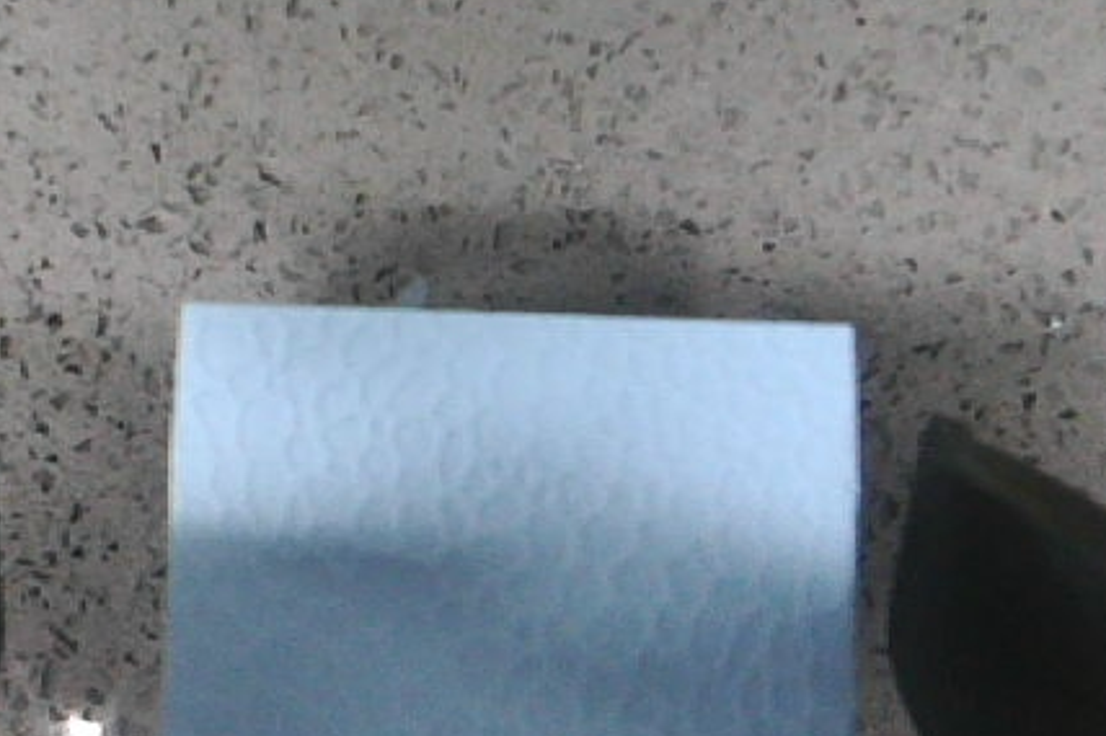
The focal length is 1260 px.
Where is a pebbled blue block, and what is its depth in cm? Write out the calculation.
Pixel: (512, 574)
Endpoints: (172, 610), (851, 629)
Apparent size = √((851 − 172)² + (629 − 610)²) = 679 px
Real size ≈ 5.7 cm
Distance from the camera = focal length × real size ÷ apparent size = 1260 × 5.7 ÷ 679 = 10.6 cm
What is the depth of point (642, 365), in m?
0.111
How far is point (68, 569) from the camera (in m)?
0.169
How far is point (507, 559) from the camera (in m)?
0.109
